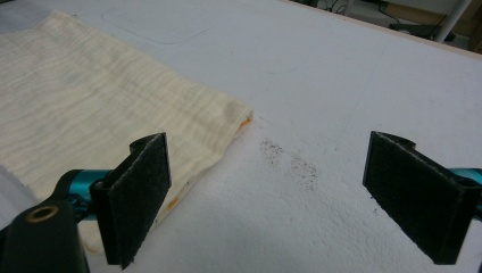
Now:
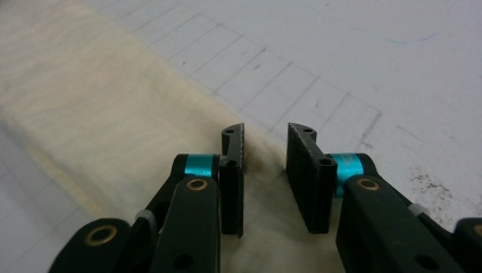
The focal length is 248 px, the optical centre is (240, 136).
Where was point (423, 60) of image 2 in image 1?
[285, 82]
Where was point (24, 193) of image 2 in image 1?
[14, 159]
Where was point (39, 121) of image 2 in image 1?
[27, 121]
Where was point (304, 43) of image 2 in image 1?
[211, 75]
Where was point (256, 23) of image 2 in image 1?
[182, 63]
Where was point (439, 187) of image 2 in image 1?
[276, 146]
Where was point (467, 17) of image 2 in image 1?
[319, 59]
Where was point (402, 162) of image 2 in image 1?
[258, 135]
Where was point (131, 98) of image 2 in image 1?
[91, 107]
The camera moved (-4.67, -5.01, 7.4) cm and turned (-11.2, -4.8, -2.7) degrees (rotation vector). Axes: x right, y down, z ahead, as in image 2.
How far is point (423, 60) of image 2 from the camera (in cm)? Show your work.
Same point in image 1: (285, 82)
Lens distortion: small
With the camera's turn undone = (285, 82) rotated by (11.2, 4.8, 2.7) degrees = (315, 29)
Shift in x = 315 − 423 = -108 px
Pixels from centre = 315 − 240 = 75 px
Depth = (focal length × move right − pixels from centre × move ahead) / shift = (248 × (-4.67) − 75 × 7.4) / (-108) = (-1158.16 − 555) / (-108) = -1713.16 / (-108) = 15.9 cm
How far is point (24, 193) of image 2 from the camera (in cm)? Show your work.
Same point in image 1: (14, 159)
Lens distortion: small
With the camera's turn undone = (14, 159) rotated by (11.2, 4.8, 2.7) degrees = (49, 101)
Shift in y = 101 − 193 = -92 px
Pixels from centre = 101 − 136 = -35 px
Depth = (focal length × move down − pixels from centre × move ahead) / shift = (248 × (-5.01) − (-35) × 7.4) / (-92) = (-1242.48 − (-259)) / (-92) = -983.48 / (-92) = 10.7 cm
